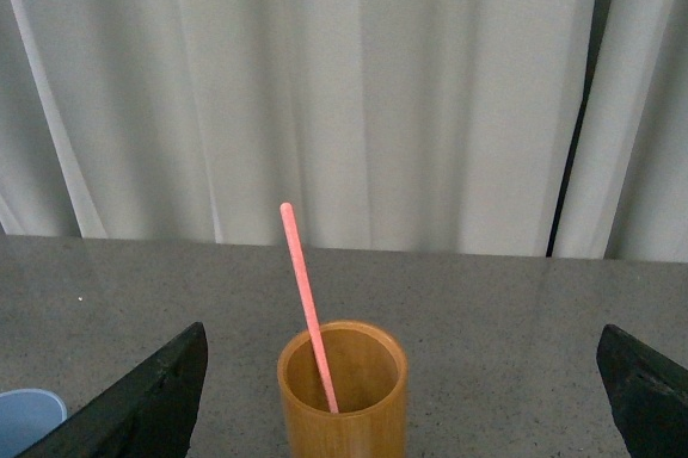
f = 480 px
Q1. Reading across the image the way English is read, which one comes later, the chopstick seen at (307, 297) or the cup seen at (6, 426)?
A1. the chopstick

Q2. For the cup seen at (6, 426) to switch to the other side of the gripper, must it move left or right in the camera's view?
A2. right

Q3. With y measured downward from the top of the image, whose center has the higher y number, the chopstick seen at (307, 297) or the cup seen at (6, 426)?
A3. the cup

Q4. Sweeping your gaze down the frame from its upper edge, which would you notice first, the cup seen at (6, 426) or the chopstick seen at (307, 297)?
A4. the chopstick

